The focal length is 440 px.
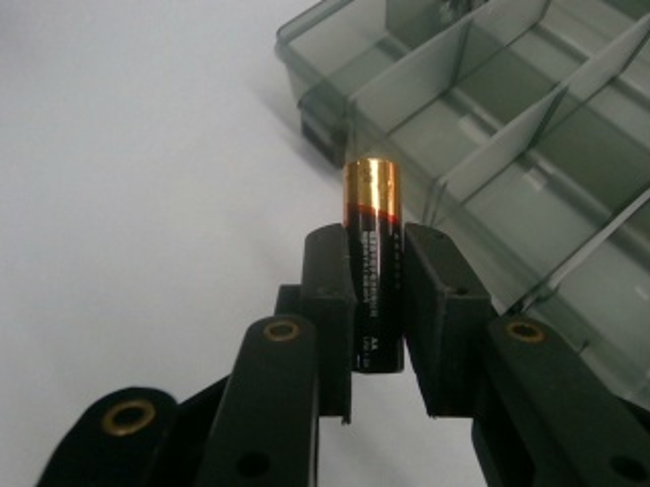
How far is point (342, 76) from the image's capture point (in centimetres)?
22.4

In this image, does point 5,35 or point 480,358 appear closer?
point 480,358

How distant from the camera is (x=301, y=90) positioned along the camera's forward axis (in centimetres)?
19.5

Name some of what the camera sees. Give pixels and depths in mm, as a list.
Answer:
- battery [372,260]: 100 mm

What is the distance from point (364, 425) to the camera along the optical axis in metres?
0.164

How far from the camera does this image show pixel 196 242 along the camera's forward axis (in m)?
0.199

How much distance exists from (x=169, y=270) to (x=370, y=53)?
0.486 feet

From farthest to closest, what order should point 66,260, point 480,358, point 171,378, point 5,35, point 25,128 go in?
1. point 5,35
2. point 25,128
3. point 66,260
4. point 171,378
5. point 480,358

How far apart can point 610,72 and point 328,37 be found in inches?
5.09

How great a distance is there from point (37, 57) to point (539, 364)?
295 mm

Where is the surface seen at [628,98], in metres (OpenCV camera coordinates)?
(0.143, -0.068, 0.204)

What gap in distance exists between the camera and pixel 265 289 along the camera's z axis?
188mm

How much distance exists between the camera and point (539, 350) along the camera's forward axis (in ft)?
0.216

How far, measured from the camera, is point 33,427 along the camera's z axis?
17.4 centimetres

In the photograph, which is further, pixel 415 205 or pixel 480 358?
pixel 415 205

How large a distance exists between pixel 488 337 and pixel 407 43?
195 mm

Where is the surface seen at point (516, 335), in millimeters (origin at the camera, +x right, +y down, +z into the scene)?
(30, 15, 69)

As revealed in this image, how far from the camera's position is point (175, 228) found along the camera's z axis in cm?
20.2
